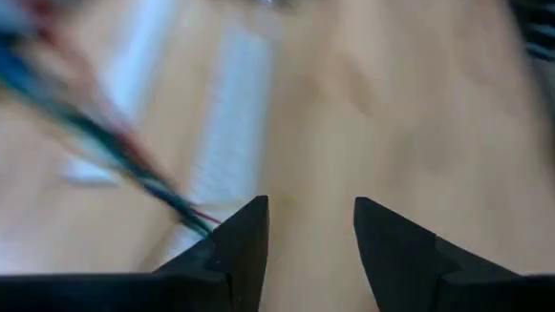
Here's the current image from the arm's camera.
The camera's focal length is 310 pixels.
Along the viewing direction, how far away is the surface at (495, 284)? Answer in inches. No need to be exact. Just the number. 2
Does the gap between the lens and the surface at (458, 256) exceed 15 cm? Nope.
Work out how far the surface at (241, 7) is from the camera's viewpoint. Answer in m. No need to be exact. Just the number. 0.56
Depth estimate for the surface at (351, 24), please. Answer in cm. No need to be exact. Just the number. 51
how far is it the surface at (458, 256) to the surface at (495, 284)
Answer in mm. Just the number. 20
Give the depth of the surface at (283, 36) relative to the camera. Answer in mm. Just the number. 498
